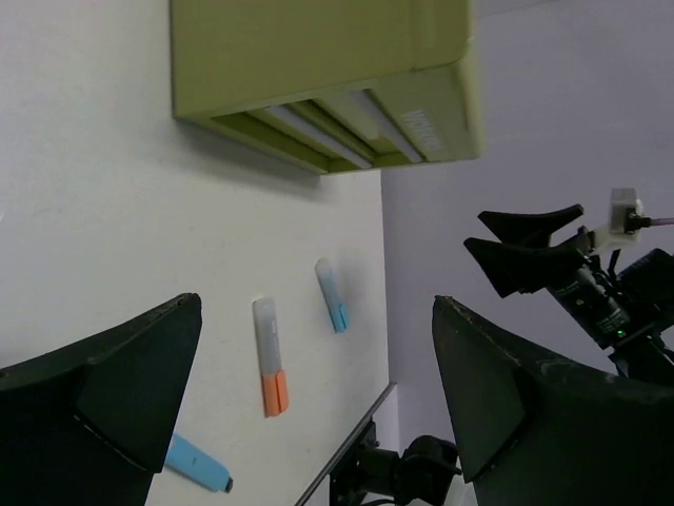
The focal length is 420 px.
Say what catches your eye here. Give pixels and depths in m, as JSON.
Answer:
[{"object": "chest", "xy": [316, 74], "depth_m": 0.255}, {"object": "light blue pen", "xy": [332, 296], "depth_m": 0.557}, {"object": "orange pen", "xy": [271, 356], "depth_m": 0.402}]

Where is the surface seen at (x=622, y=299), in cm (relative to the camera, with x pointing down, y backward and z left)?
(4.9, -46.7, -33.6)

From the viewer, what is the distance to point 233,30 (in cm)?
27.6

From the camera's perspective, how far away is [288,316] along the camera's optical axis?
0.459m

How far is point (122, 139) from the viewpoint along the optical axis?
26.0cm

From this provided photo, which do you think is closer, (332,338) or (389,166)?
(389,166)

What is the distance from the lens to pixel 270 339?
0.401 metres

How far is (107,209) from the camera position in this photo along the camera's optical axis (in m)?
0.250

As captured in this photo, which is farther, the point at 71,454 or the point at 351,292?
the point at 351,292

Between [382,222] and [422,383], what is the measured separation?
353mm

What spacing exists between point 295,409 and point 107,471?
1.303 feet

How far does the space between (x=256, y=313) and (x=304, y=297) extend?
0.109 metres

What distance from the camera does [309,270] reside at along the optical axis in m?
0.514

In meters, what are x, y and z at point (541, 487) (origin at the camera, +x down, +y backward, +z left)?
(0.042, -0.074, -0.039)

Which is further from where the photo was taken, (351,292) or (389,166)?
(351,292)

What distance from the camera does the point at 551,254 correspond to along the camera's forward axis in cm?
44.1

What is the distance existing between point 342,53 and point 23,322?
0.227 metres

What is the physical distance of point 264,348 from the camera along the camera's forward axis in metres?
0.400
